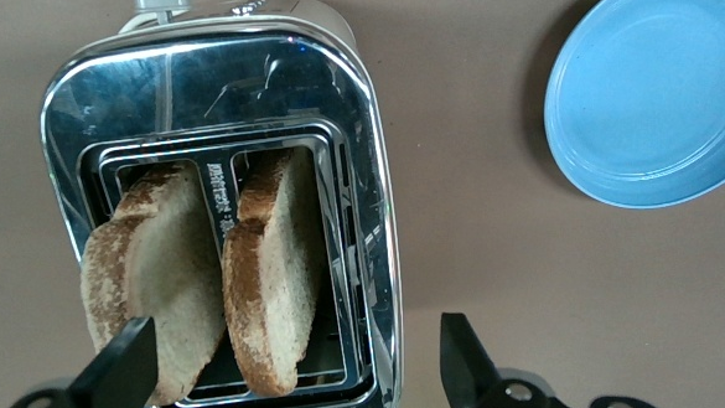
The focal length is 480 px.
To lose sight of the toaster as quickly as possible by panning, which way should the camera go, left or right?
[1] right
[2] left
1
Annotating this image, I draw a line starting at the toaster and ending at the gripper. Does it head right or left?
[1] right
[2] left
1
